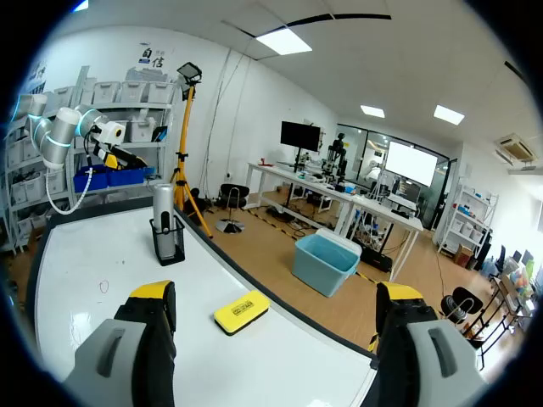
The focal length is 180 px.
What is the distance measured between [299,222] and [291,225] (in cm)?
22.3

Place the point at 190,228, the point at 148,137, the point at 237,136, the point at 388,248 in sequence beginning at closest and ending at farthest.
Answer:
the point at 190,228, the point at 148,137, the point at 388,248, the point at 237,136

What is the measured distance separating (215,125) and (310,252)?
7.525 ft

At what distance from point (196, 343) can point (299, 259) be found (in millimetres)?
1344

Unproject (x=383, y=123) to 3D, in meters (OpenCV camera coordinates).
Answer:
(3.306, -2.579, 4.311)

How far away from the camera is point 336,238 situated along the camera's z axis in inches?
69.50

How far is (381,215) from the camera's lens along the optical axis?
145.3 centimetres

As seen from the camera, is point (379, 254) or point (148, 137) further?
point (379, 254)

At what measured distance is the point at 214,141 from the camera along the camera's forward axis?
8.498ft

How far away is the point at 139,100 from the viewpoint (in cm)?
116.8

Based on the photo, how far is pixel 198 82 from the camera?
137.7cm

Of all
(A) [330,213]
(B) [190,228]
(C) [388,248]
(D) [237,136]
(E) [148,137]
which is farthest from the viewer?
(A) [330,213]

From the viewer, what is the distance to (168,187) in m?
0.337

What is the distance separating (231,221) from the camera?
2.255 m

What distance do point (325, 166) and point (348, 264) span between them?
6.488 ft

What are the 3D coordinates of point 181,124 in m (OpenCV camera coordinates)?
(-1.324, -1.165, 2.054)

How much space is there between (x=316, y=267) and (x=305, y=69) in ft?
11.061

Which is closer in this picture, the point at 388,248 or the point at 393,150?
the point at 393,150

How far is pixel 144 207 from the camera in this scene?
0.601 meters

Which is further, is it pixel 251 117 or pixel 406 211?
pixel 251 117

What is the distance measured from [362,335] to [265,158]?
3385 millimetres

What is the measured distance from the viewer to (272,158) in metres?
3.742

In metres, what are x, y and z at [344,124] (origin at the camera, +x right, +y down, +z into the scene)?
(2.323, -2.845, 5.325)
